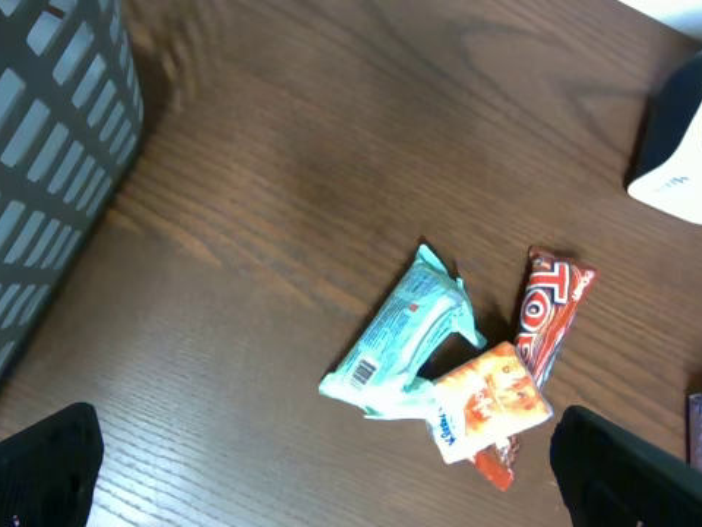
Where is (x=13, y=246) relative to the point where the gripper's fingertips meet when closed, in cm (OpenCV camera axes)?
(-13.9, -4.1, 10.1)

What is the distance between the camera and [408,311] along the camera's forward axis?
32.1 centimetres

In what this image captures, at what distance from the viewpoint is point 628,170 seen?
1.353 ft

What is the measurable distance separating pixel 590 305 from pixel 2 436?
438 mm

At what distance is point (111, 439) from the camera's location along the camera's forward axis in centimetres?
30.7

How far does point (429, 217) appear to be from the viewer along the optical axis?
371 mm

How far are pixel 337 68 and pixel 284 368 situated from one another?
0.23 m

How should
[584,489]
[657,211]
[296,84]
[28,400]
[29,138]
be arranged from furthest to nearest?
[657,211] → [296,84] → [28,400] → [29,138] → [584,489]

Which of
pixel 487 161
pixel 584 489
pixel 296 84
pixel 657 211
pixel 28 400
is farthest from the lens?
pixel 657 211

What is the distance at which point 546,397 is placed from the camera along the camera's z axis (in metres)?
0.38

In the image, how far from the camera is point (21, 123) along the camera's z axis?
15.8 centimetres

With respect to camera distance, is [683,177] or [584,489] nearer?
[584,489]

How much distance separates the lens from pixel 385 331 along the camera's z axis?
0.32m

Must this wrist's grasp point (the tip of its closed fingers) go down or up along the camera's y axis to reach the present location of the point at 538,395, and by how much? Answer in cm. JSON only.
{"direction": "down", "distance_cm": 4.8}

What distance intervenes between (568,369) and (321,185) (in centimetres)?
24.0

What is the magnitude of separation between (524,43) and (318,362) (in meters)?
0.31

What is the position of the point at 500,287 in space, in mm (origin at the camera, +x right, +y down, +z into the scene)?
(116, 19, 377)

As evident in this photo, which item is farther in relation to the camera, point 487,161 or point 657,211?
point 657,211

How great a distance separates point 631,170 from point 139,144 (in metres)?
0.40

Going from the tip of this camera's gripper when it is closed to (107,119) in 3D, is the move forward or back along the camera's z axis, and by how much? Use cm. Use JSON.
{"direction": "forward", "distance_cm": 13.3}

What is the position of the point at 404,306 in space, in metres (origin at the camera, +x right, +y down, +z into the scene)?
(0.035, 0.029, 0.325)

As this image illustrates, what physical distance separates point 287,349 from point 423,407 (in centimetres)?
10.2

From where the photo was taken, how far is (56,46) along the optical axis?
0.510 ft

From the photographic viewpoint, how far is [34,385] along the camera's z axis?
30.1cm

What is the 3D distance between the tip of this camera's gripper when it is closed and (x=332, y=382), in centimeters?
23.5

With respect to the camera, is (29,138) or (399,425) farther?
(399,425)

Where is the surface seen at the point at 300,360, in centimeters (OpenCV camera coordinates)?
(-3.7, 7.0, 33.9)
